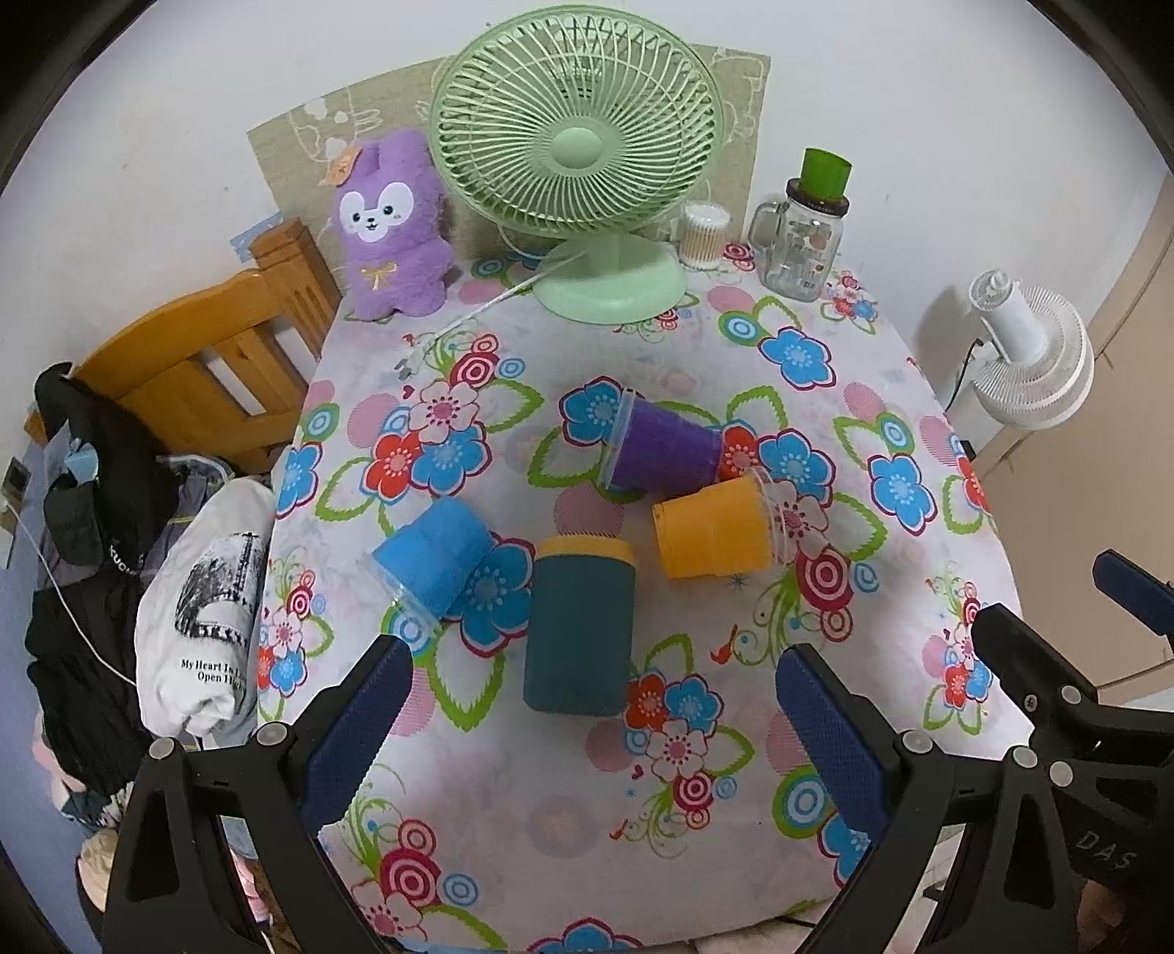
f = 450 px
Pushing it toward the image centre, which direction does the purple plush toy go: right or left?
=> right
A horizontal line sweeps up the photo from the bottom edge. Which of the purple plush toy or the yellow cup located at 715,531 does it touch first?
=> the yellow cup
From the camera's spot, on which side of the purple plush toy should I tell someone to look for the purple cup located at 658,452, left or right?
=> right
